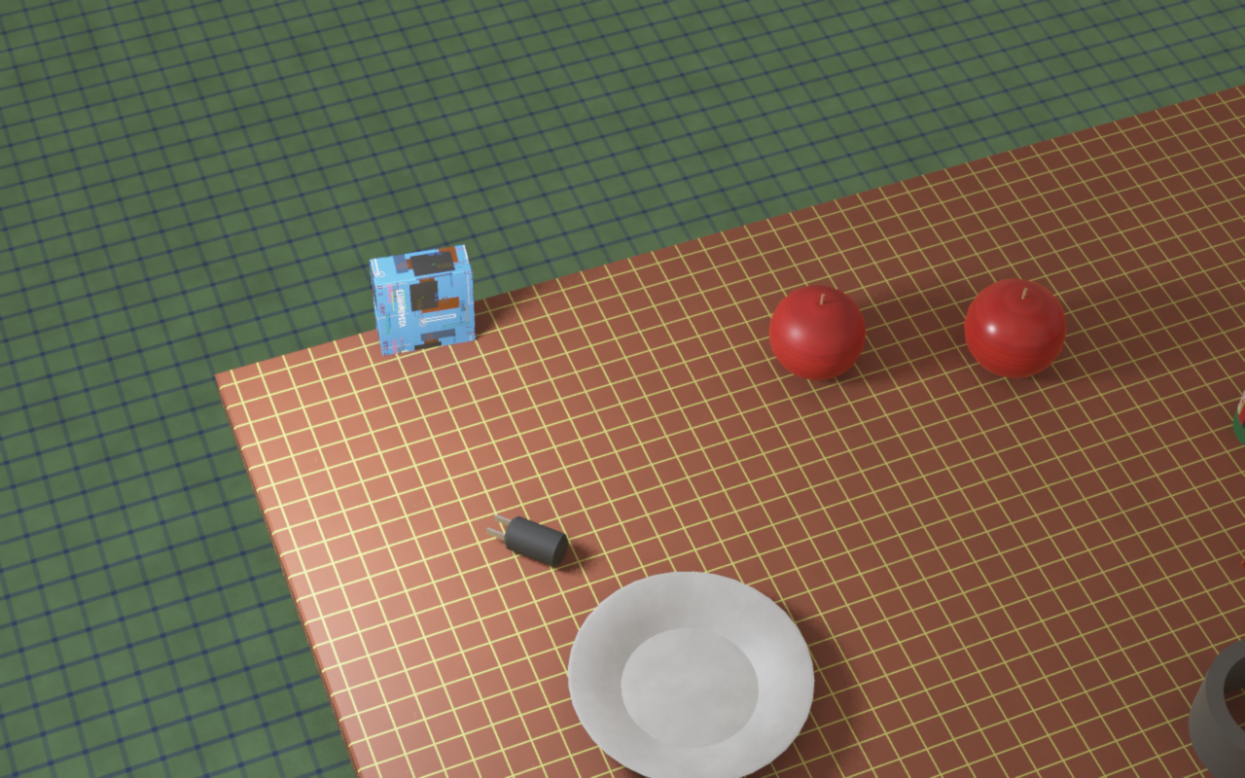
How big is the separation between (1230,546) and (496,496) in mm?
540

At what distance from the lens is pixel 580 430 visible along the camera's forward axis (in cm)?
157.7

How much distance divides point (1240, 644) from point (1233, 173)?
20.09 inches

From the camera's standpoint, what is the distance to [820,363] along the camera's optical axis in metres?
1.57

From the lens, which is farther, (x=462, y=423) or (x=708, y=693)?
(x=462, y=423)

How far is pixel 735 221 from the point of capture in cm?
290.8

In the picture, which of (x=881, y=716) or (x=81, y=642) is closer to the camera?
(x=881, y=716)

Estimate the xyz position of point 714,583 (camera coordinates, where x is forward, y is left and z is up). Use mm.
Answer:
(1470, -65, -138)

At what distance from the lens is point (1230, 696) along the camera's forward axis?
1445 mm

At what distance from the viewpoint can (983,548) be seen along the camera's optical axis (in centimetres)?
151.8

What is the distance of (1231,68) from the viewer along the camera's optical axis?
3.13 meters

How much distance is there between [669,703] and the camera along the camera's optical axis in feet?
4.68

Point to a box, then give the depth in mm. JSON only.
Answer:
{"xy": [423, 300], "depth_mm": 1577}

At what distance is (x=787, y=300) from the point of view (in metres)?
1.59

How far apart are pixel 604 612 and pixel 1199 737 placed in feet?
1.36

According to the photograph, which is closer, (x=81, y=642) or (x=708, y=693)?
(x=708, y=693)

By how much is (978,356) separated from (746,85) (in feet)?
5.08

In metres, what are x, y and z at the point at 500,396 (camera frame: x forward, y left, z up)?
(1.595, 0.094, -0.006)
